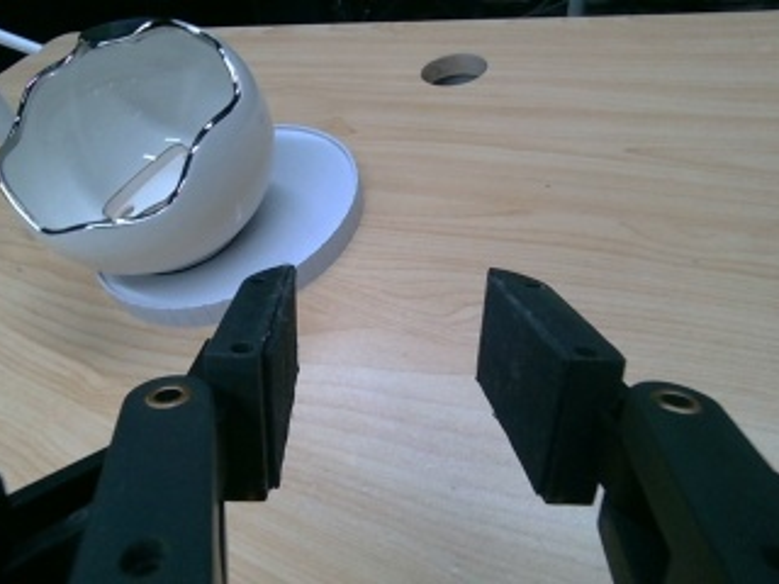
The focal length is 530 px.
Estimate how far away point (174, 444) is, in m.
0.06
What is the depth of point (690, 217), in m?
0.26
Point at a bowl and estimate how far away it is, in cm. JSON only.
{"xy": [135, 154], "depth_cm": 32.0}
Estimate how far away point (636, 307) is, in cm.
23.1
